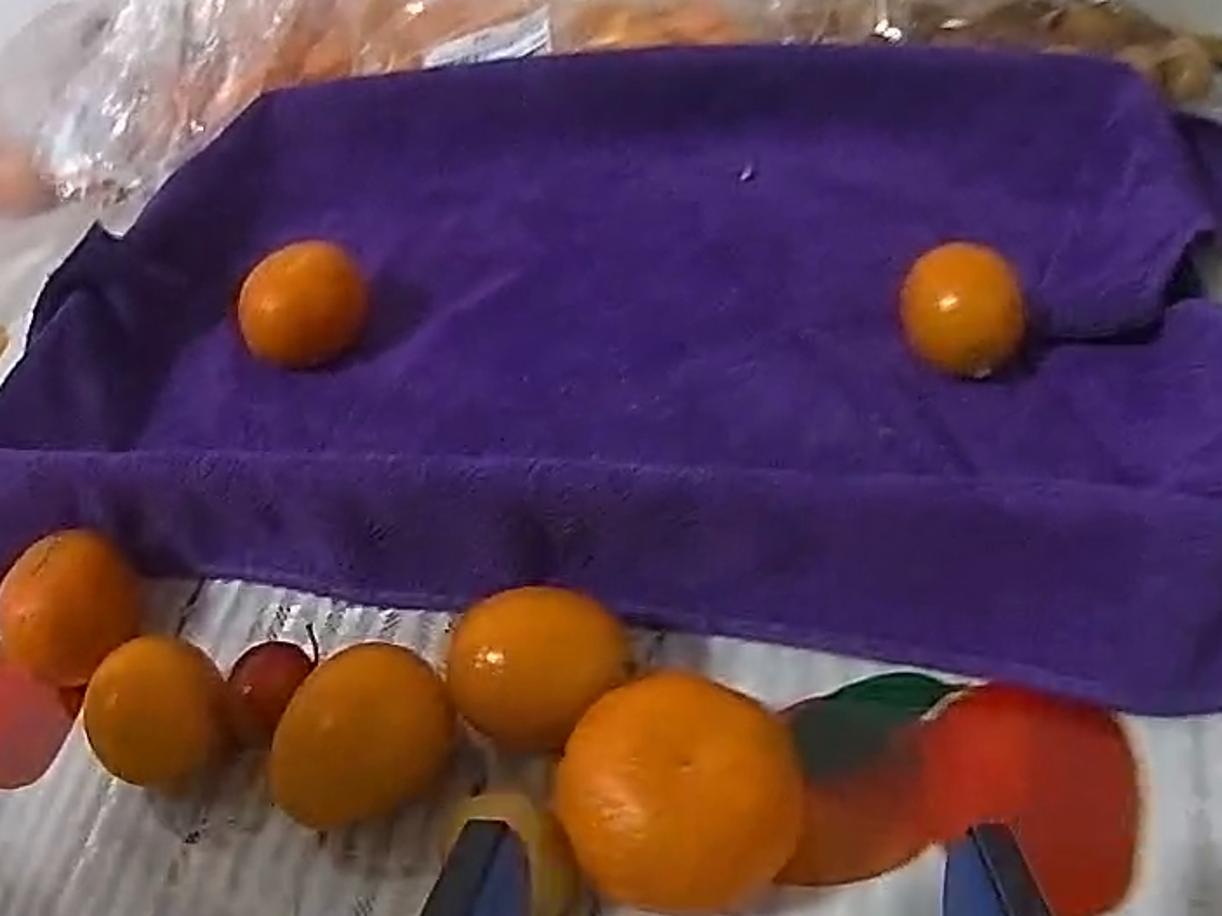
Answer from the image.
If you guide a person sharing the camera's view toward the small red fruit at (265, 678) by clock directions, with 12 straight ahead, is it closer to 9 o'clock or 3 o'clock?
9 o'clock
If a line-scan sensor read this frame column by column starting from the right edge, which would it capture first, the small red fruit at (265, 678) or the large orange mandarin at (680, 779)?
the large orange mandarin
